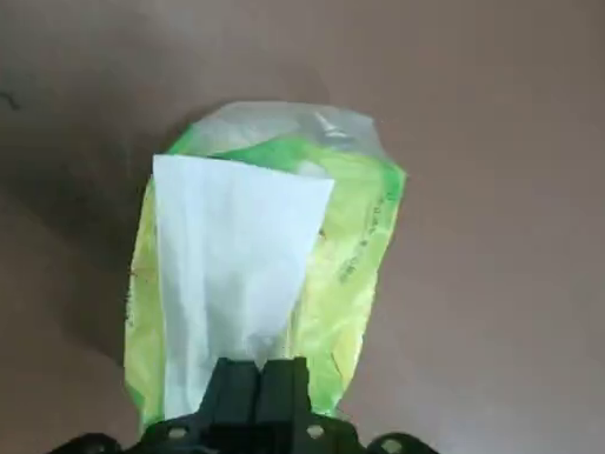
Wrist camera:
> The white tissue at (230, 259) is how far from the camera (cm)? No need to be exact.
15 cm
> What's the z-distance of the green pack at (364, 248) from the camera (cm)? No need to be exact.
18 cm
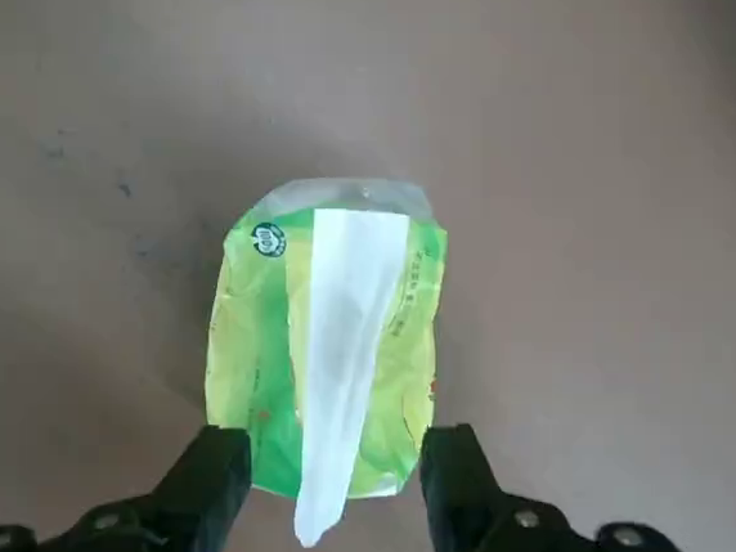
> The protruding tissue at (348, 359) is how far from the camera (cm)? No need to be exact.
19 cm
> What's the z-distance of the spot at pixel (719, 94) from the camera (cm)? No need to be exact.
26 cm
